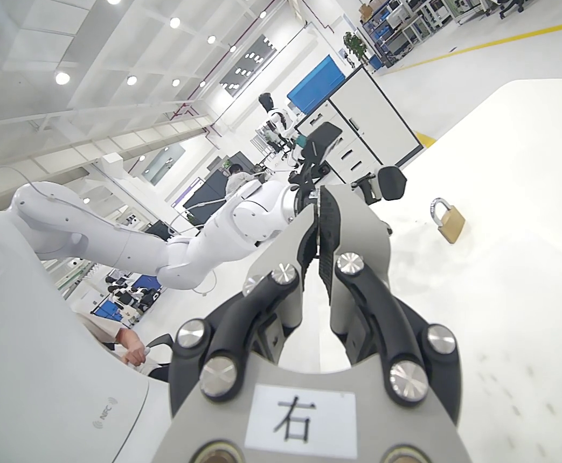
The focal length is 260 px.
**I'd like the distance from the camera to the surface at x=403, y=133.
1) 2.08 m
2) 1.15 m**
1) 2.08 m

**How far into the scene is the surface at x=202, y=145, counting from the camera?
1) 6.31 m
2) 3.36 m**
1) 6.31 m

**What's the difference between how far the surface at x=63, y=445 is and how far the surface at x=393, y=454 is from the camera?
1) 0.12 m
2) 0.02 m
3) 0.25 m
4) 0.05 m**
3) 0.25 m

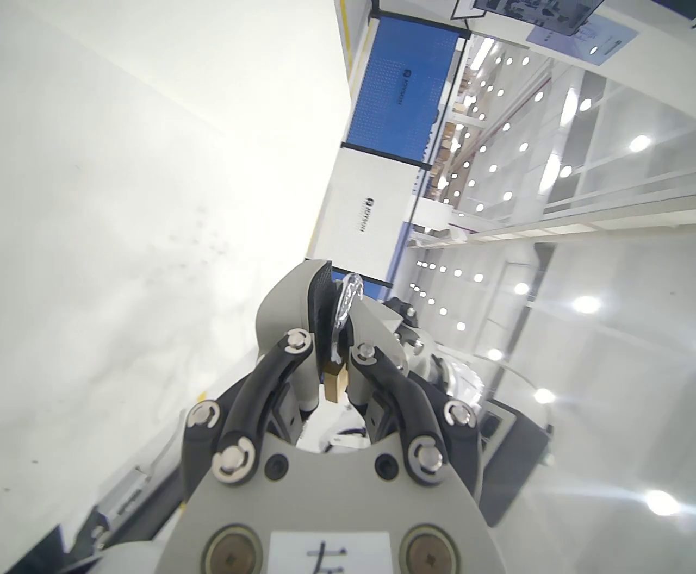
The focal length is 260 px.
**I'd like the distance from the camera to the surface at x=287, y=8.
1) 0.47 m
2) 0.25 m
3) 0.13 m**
2) 0.25 m

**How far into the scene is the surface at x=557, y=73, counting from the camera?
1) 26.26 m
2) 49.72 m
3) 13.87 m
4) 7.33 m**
4) 7.33 m

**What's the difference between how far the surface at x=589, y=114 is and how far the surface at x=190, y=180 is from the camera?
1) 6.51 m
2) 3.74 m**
1) 6.51 m

